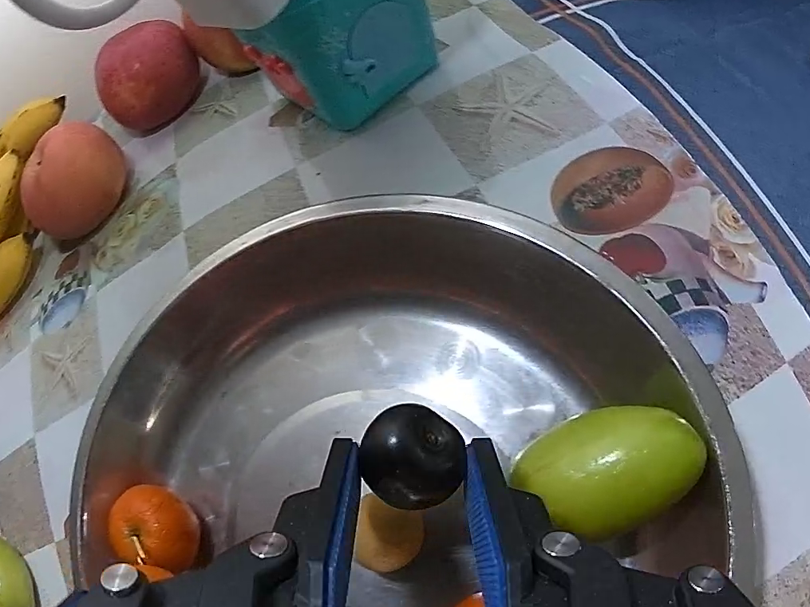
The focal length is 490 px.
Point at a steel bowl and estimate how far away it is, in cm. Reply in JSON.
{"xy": [250, 290], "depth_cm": 17.5}
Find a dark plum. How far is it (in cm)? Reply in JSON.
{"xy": [411, 455], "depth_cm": 10.9}
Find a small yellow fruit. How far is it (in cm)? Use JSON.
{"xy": [389, 538], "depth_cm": 13.2}
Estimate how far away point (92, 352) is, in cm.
21.5
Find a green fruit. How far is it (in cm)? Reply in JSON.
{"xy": [609, 471], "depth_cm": 10.8}
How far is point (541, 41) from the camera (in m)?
0.211
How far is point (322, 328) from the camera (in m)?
0.181
